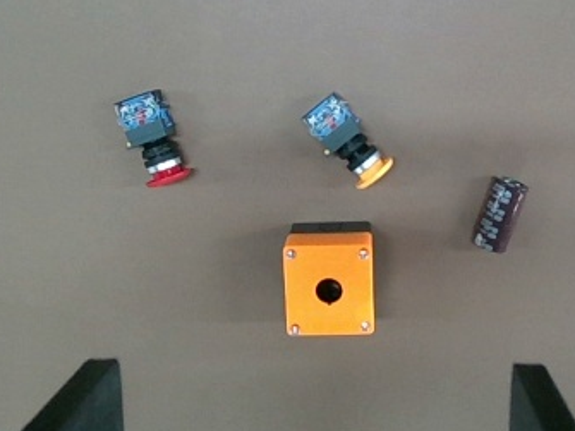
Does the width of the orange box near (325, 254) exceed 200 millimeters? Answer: no
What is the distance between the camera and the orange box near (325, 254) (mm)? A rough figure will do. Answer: 538 millimeters
